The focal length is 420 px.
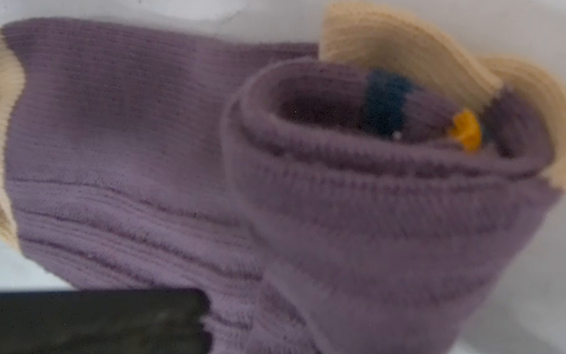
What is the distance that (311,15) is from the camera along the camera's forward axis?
0.094 m

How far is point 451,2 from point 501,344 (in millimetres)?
76

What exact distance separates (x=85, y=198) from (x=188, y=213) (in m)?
0.032

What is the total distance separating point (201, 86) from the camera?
11.3 cm

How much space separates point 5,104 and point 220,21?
0.075m

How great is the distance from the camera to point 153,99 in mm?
120

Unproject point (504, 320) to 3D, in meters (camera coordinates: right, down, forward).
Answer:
(0.052, 0.032, 0.095)

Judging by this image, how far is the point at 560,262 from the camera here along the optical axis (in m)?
0.083

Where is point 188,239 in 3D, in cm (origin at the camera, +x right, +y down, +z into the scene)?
(-2.4, 1.5, 12.8)

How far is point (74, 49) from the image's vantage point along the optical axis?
12.8 cm

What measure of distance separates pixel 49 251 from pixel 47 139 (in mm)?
33

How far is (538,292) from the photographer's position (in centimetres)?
8.8

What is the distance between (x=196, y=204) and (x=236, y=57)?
0.130 ft

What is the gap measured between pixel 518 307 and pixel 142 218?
3.98 inches

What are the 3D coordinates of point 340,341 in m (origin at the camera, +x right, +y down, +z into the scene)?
(0.010, 0.025, 0.073)

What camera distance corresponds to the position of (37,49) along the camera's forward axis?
13.4 centimetres

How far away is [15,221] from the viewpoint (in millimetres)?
152

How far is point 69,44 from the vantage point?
12.9 centimetres
